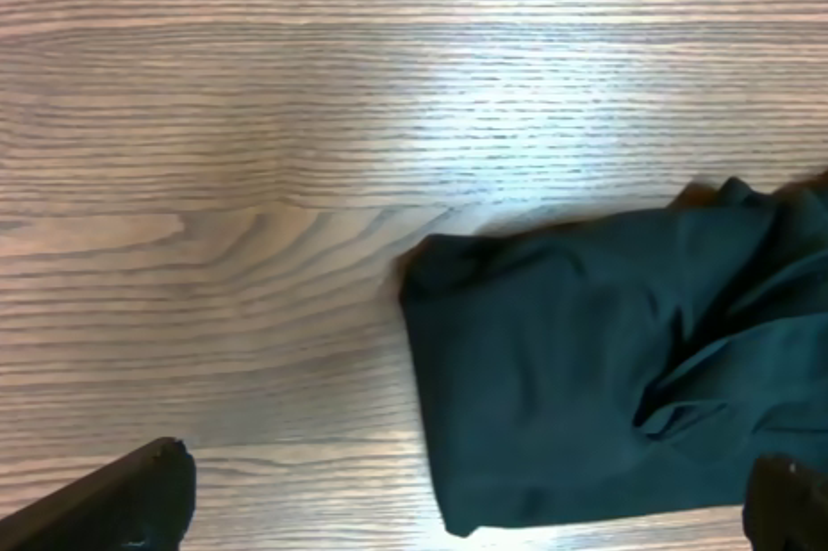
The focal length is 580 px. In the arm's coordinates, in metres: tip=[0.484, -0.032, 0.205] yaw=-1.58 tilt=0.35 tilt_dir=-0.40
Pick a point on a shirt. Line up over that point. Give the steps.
Shirt: pixel (684, 355)
Where the gripper would land: (417, 279)
Error right in the image ≈ 0.140 m
Error up in the image ≈ -0.042 m
Image right, in the arm's axes = (cos(yaw), sin(yaw)) = (cos(-1.58), sin(-1.58)) = (-0.009, -1.000)
Image up, in the arm's axes = (-sin(yaw), cos(yaw)) = (1.000, -0.009)
Move = error right × image right + error up × image up = 0.140 × (-0.009, -1.000) + (-0.042) × (1.000, -0.009) = (-0.043, -0.140) m
Goal = tip + move = (0.484, -0.032) + (-0.043, -0.140) = (0.441, -0.172) m
Length of the move = √((-0.043)² + (-0.140)²) = 0.146 m
Lined up before the move (within 0.02 m)? 0.146 ≥ 0.02, so no
